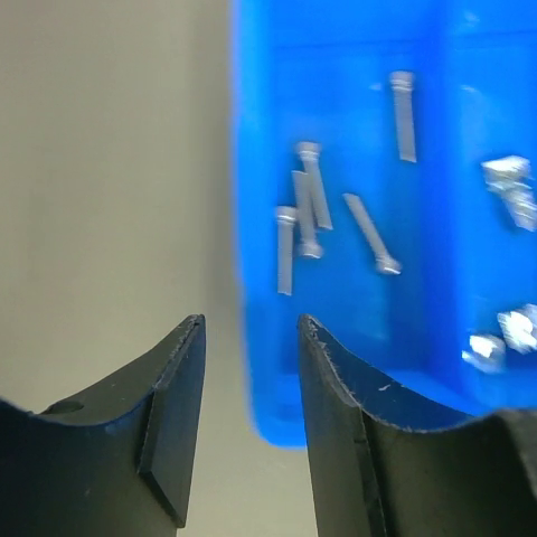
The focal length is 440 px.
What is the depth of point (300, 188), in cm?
24.2
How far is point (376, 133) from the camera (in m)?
0.243
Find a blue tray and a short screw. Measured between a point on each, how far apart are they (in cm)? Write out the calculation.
Blue tray: pixel (506, 72), depth ≈ 23.8 cm
Short screw: pixel (387, 265), depth ≈ 23.6 cm
Difference across the image ≈ 12.6 cm
Depth difference = 23.8 - 23.6 = 0.2 cm
Distance = sqrt(difference across the image^2 + depth difference^2) = sqrt(12.6^2 + 0.2^2) = 12.6 cm
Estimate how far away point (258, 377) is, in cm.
16.5
